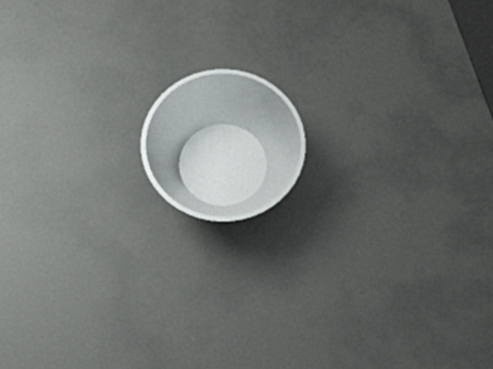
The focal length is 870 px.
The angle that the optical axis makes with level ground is 70°.
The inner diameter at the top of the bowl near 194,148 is 9 cm.
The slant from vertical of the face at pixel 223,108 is 29°.
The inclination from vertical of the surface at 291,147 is 26°.
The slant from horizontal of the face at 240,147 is 0°.
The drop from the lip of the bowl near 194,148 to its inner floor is 3 cm.
